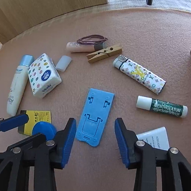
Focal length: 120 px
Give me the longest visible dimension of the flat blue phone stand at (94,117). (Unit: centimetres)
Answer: End to end, the flat blue phone stand at (94,117) spans about 7.7 centimetres.
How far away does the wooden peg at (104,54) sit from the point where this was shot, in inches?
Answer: The distance between the lens and the wooden peg at (104,54) is 7.0 inches.
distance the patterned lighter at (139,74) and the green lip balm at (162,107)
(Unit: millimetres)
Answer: A string stretched from the patterned lighter at (139,74) to the green lip balm at (162,107) would measure 54 millimetres.
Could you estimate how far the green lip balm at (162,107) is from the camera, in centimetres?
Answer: The camera is separated from the green lip balm at (162,107) by 12.3 centimetres.
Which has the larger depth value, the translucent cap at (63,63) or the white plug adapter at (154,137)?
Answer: Of the two, the translucent cap at (63,63) and the white plug adapter at (154,137), the farther is the translucent cap.
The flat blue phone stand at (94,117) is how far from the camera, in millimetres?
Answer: From where the picture was taken, the flat blue phone stand at (94,117) is about 156 millimetres away.
